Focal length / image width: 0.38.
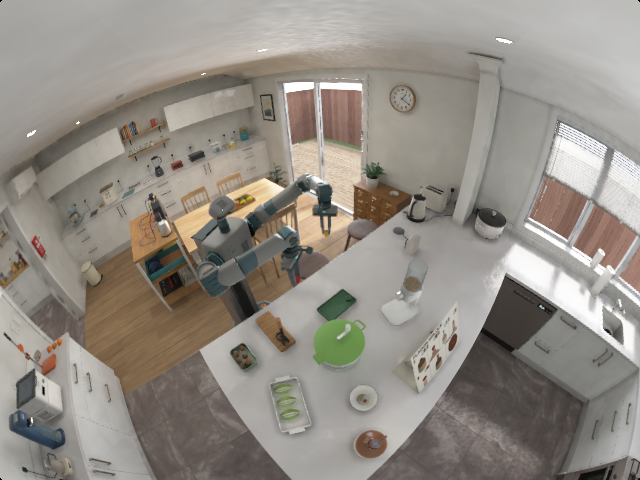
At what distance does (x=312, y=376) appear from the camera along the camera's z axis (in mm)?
1100

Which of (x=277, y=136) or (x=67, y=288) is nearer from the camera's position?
(x=67, y=288)

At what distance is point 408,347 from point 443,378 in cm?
27.3

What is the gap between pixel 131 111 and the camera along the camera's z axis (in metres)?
2.87

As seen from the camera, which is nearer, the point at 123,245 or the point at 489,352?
the point at 489,352

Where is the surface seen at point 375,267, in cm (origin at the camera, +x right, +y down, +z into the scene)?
(39.3, 19.5, 166.5)

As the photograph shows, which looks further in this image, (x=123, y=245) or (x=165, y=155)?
(x=165, y=155)

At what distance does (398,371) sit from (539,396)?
1985 millimetres

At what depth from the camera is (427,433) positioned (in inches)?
54.04

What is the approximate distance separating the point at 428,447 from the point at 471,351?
1.04 m

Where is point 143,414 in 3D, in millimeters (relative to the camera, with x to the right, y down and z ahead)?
(-1733, 1713, 1452)

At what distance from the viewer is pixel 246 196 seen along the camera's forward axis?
110.25 inches

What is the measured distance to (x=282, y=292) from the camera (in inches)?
104.80

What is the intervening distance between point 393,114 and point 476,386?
112.76 inches

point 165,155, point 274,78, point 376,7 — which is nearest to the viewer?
point 376,7

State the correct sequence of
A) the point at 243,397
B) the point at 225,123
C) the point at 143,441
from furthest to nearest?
the point at 225,123 > the point at 143,441 > the point at 243,397

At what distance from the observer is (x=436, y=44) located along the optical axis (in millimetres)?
1112

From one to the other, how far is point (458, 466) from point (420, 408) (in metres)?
1.18

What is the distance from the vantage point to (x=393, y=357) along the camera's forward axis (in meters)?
1.15

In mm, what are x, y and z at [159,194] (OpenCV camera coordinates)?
(-2818, -799, 3515)

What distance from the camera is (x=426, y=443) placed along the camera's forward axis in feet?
4.28

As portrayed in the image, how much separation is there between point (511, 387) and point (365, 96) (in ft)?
11.35

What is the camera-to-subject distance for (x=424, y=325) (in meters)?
1.27
